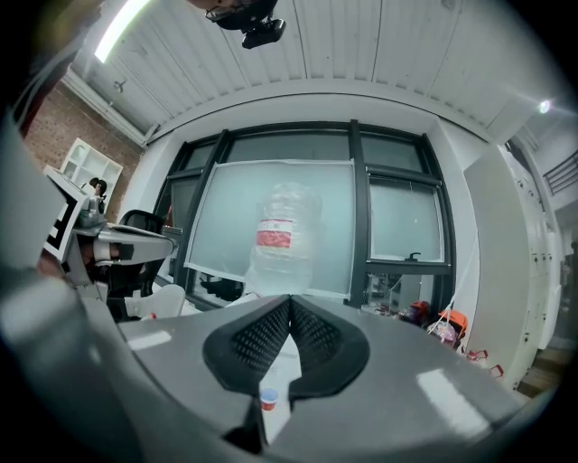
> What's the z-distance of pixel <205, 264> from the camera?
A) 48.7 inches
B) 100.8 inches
A
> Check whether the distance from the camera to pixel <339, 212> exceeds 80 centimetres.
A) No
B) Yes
B
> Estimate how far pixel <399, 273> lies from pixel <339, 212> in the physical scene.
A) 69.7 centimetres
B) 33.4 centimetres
A
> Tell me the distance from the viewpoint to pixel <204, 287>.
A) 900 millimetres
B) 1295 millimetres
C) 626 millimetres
B
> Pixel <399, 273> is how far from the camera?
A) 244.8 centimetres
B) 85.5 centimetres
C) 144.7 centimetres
B
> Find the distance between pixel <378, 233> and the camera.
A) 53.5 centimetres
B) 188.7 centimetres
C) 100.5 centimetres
C
